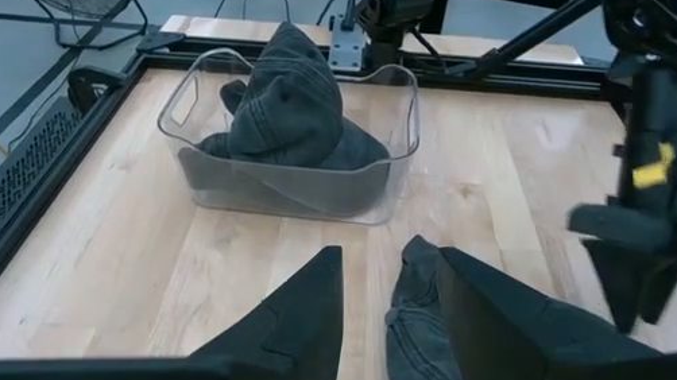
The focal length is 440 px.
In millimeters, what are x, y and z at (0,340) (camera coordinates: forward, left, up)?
(370, 284, -127)

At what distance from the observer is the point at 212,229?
1.520 feet

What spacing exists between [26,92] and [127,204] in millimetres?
2085

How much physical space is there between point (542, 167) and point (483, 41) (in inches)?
13.12

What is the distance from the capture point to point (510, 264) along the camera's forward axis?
0.447 meters

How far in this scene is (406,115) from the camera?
60.8 cm

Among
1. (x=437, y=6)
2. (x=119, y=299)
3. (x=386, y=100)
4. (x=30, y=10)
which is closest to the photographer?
(x=119, y=299)

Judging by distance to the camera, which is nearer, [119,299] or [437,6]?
[119,299]

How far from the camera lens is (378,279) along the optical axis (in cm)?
42.8

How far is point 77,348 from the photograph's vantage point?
36.9 cm

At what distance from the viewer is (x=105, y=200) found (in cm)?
48.5

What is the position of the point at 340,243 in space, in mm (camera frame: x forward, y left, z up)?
(459, -2, -56)

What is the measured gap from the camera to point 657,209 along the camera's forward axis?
0.289 m

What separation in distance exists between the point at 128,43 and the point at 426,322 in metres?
2.550

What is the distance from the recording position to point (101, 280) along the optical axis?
0.415 m

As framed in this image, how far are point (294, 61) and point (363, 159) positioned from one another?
12.3 centimetres

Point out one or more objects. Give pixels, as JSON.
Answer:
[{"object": "clear bin", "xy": [301, 186]}]

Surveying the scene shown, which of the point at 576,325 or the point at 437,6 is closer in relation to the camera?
the point at 576,325
